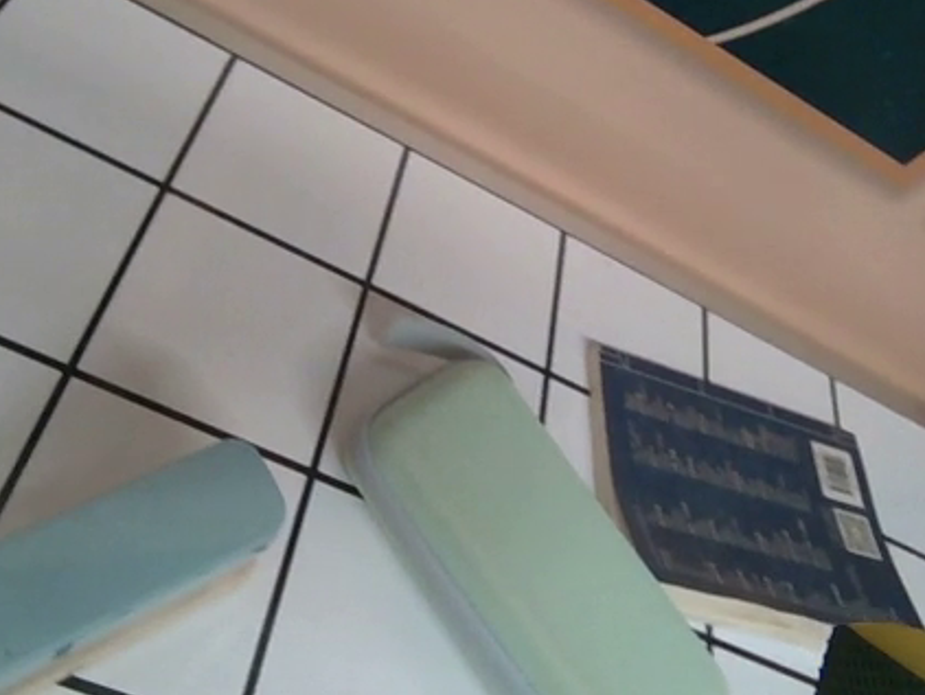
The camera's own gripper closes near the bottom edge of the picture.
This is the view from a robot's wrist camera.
TCP lateral offset to the book: right: 171 millimetres
fingertip approach distance the book: 282 millimetres
